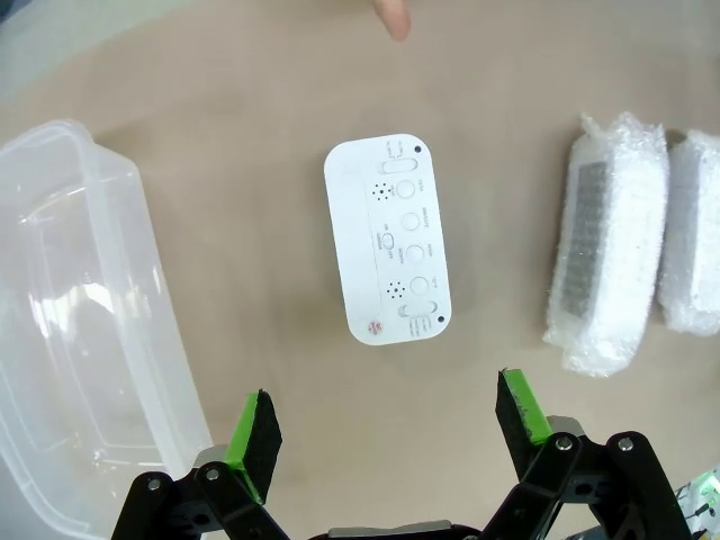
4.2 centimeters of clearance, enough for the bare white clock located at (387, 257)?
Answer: No
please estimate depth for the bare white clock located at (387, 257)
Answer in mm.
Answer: 260 millimeters
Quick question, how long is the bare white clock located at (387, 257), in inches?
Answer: 5.3 inches
